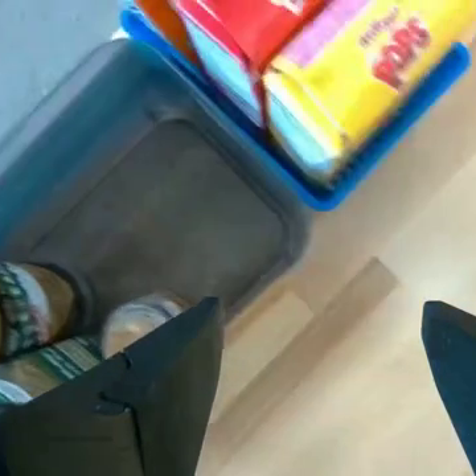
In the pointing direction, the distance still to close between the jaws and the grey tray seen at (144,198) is 17.1 centimeters.
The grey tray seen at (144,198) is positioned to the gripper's left.
